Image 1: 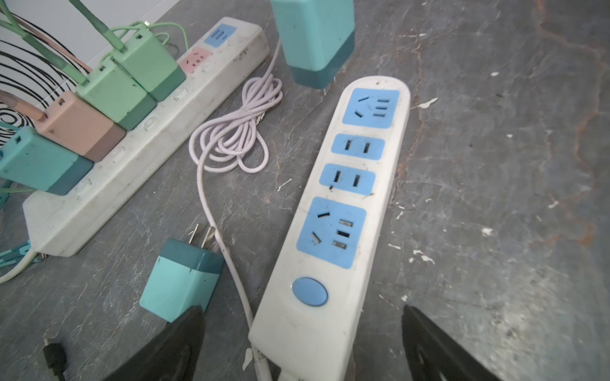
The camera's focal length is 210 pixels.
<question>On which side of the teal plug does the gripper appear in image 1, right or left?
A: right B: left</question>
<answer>A: right</answer>
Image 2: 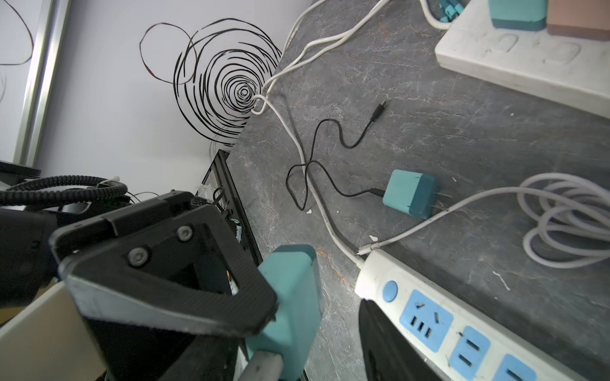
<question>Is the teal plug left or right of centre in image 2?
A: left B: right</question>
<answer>B: right</answer>
